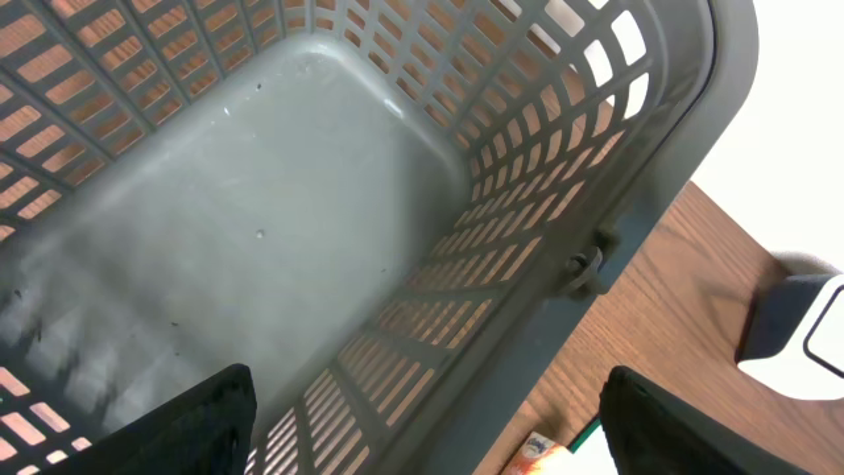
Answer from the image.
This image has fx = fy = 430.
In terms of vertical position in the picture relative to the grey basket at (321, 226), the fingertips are further down.
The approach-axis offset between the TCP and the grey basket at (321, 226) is 27cm.
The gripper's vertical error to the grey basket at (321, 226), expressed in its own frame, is 8cm down.
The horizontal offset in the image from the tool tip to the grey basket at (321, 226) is 9cm left.
